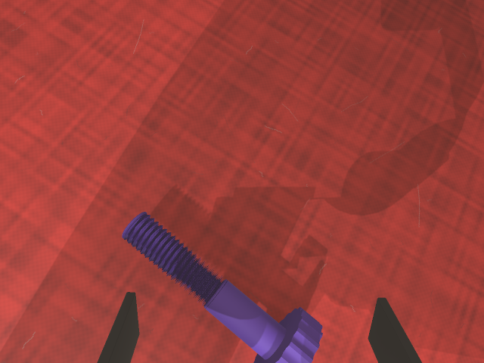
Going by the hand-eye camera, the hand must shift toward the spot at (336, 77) up.
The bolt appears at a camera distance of 6 inches.
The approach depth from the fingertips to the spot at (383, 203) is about 3 inches.
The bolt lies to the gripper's left.
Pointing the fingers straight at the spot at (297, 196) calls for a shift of 1 inch to the right and 0 inches up.
